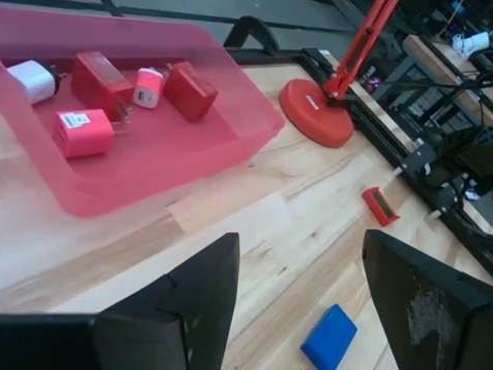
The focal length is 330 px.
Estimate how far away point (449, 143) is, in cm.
62.9
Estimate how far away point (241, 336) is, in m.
0.296
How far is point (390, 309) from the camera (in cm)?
8.7
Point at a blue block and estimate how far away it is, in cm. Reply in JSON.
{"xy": [325, 347], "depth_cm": 31.6}
